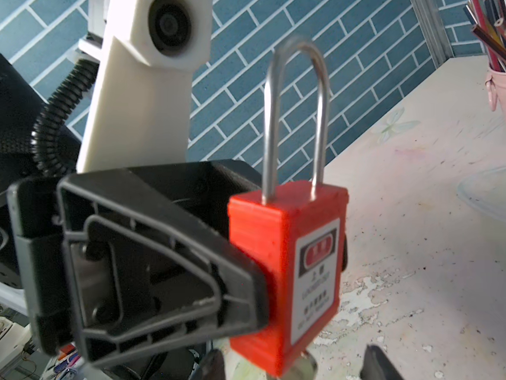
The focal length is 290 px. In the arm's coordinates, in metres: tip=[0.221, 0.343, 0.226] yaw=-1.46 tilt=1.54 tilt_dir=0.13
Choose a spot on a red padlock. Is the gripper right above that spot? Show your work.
Red padlock: pixel (288, 278)
Going straight down, the gripper lands at: (286, 362)
Error right in the picture ≈ 0.019 m
Error up in the picture ≈ 0.000 m
Picture right, in the arm's axes = (cos(yaw), sin(yaw)) = (cos(-1.46), sin(-1.46)) = (0.111, -0.994)
Picture up, in the arm's axes = (-sin(yaw), cos(yaw)) = (0.994, 0.111)
Move = error right * picture right + error up * picture up = 0.019 * (0.111, -0.994) + 0.000 * (0.994, 0.111) = (0.002, -0.019) m
Goal = tip + move = (0.221, 0.343) + (0.002, -0.019) = (0.223, 0.324) m
Distance to move = sqrt(0.002^2 + (-0.019)^2) = 0.019 m
Lined up (within 0.02 m)? 0.019 < 0.02, so yes
